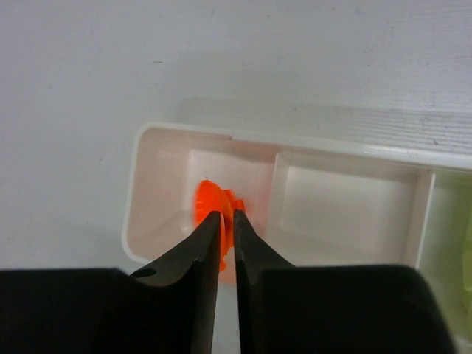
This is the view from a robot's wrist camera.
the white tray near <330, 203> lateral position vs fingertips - 7.1 cm right
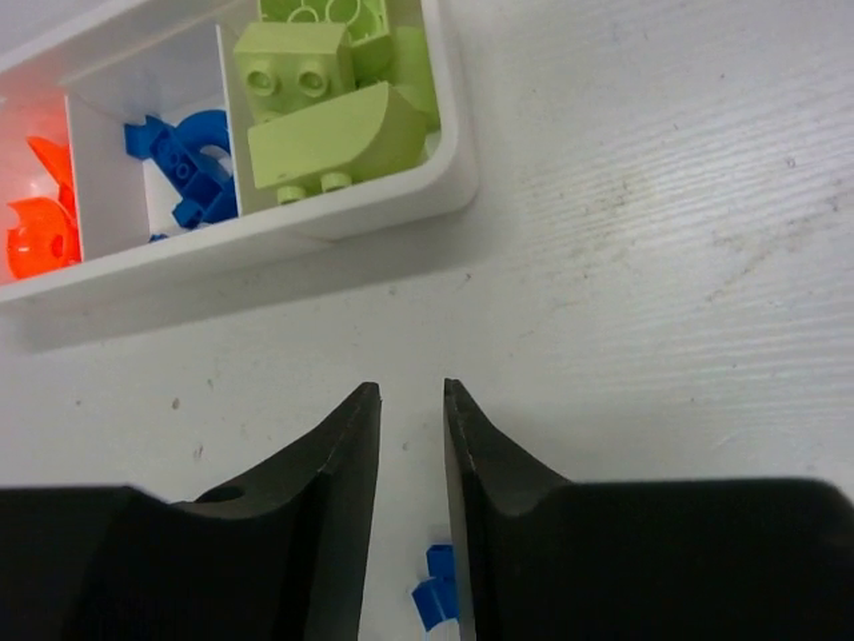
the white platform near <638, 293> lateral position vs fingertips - 7.8 cm right
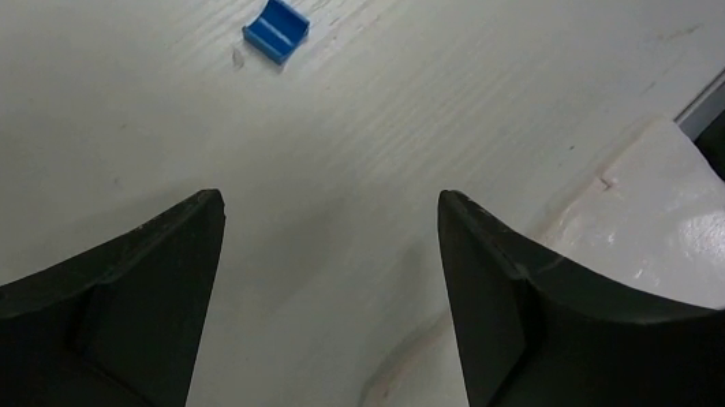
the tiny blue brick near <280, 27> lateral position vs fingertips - 1.9 cm left
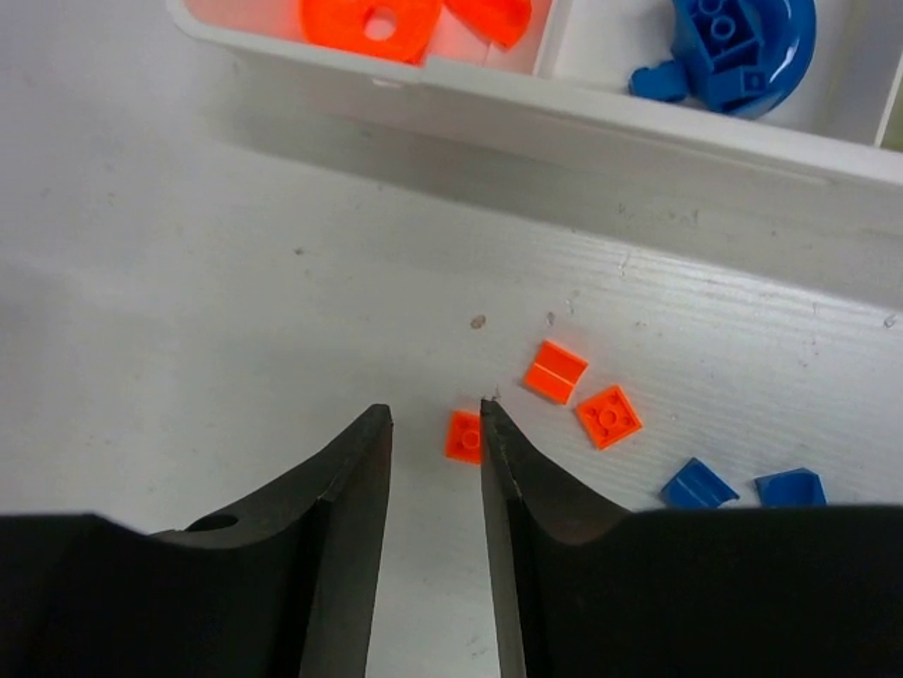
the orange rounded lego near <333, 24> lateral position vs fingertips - 3.3 cm left
